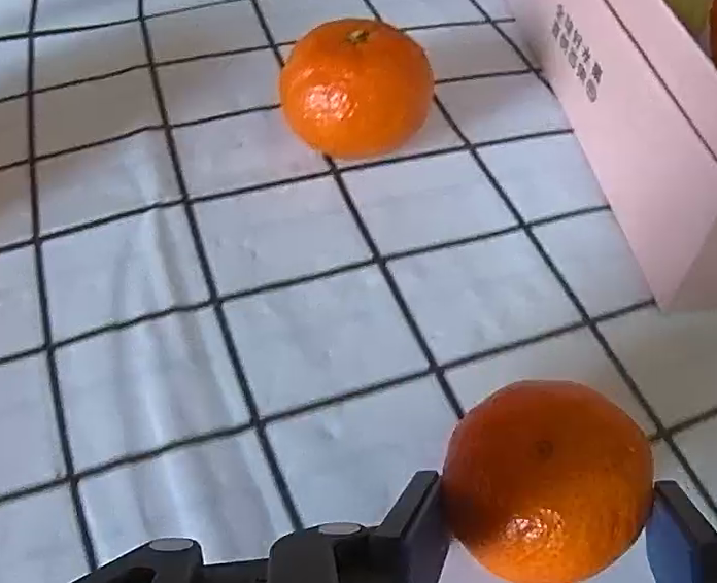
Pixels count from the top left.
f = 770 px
Operator: Say the depth of the surface at (169, 255). Use a full sentence.
Robot: Relative to the camera, the surface at (169, 255) sits at a depth of 213 mm.
Operator: does the surface at (490, 538) sit further than 60 mm away from the lens
Write 1 for yes and 0 for no.
Robot: 1
Operator: Compare the depth of the surface at (27, 268) and the surface at (86, 457); which is closer to the camera? Use a full sentence.
Robot: Of the surface at (27, 268) and the surface at (86, 457), the shallower in depth is the surface at (86, 457).
Operator: depth of the surface at (524, 385)
Use a full sentence.
Robot: In camera coordinates, the surface at (524, 385) has a depth of 138 mm.
Operator: Which object has the greater depth, the surface at (103, 284) or the surface at (453, 91)? Use a full sentence.
Robot: As for the surface at (103, 284) and the surface at (453, 91), the farther away is the surface at (453, 91).
Operator: How far would I have to move to get from the surface at (490, 538) to the surface at (169, 255) in a straight line? Use a full sentence.
Robot: In the real scene, the surface at (490, 538) and the surface at (169, 255) are separated by 127 mm, point to point.
